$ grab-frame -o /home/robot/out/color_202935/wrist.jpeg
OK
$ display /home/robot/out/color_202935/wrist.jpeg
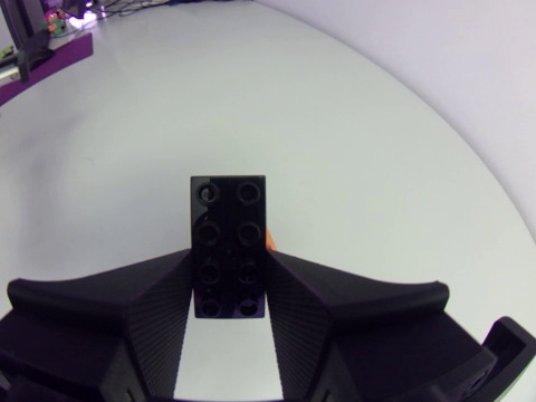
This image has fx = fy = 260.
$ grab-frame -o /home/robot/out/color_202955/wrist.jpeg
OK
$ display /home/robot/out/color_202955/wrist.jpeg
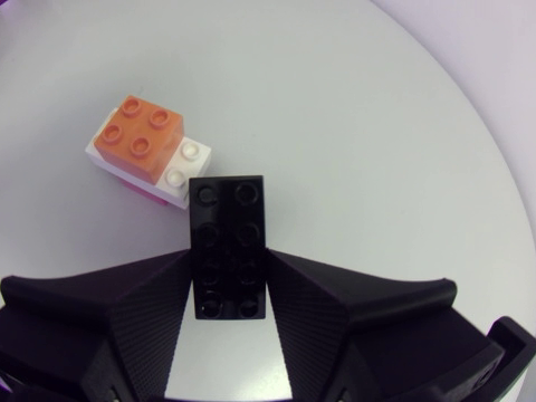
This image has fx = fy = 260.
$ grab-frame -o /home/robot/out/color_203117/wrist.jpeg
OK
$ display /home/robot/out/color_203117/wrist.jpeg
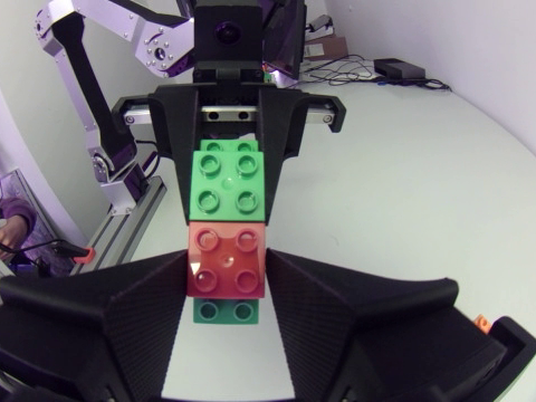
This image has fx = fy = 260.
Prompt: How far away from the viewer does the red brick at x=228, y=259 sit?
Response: 13.3 cm.

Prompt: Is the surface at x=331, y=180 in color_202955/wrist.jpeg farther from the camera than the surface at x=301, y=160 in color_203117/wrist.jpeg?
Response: No.

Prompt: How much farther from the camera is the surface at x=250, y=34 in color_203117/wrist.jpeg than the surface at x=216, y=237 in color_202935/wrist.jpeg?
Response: 6.0 cm.

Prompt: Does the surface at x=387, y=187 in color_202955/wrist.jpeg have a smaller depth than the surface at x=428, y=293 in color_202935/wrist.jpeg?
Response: No.

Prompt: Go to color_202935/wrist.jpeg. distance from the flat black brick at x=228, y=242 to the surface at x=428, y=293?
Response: 7.8 cm.

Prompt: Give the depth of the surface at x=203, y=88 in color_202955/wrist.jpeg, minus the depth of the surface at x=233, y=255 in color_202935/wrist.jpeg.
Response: 7.7 cm.

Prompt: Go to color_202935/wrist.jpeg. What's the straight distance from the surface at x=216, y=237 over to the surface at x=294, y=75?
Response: 37.1 cm.

